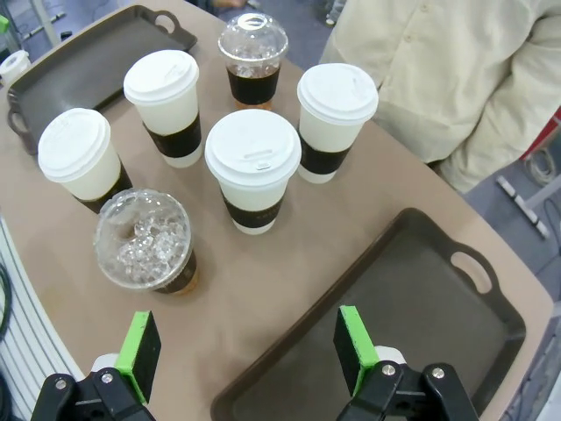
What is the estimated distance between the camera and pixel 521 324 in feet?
1.199

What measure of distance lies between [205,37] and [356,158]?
16.30 inches

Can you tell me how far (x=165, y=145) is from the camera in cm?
39.2

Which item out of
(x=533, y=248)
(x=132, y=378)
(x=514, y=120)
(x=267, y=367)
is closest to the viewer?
(x=132, y=378)

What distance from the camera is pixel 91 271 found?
381 mm

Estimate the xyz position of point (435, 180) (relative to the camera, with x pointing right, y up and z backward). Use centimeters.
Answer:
(25.4, 6.4, -48.0)

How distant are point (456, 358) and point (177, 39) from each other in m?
0.761

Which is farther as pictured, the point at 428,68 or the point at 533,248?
the point at 533,248

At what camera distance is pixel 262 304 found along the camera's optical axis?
1.265 feet

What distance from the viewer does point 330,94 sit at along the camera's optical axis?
0.312 metres

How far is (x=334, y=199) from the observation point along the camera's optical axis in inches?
17.74

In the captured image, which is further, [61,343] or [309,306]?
[61,343]

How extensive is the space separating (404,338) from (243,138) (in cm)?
31.7

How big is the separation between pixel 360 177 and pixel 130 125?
0.388 metres

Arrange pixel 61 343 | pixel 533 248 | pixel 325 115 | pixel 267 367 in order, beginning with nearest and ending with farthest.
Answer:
1. pixel 325 115
2. pixel 267 367
3. pixel 61 343
4. pixel 533 248

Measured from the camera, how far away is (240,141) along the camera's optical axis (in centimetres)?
27.7

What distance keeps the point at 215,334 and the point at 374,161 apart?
346 mm

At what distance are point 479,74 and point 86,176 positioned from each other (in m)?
0.523

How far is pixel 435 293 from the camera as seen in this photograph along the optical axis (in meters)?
0.403

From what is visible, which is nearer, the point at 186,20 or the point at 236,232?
the point at 236,232

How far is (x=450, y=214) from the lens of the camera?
457mm

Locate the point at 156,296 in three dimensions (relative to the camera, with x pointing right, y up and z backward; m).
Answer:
(-0.160, -0.099, -0.378)

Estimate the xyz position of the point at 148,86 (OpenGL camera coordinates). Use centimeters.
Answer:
(-14.2, 14.2, -30.0)
